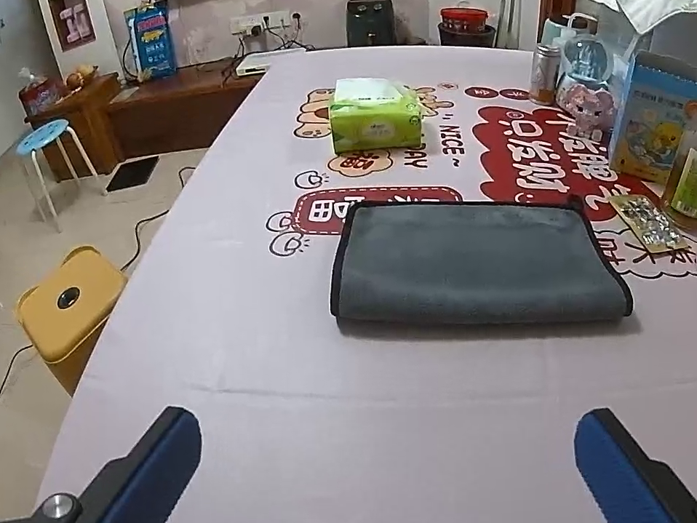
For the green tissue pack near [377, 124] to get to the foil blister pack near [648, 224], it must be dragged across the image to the right.
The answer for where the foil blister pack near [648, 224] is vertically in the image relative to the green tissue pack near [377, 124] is down.
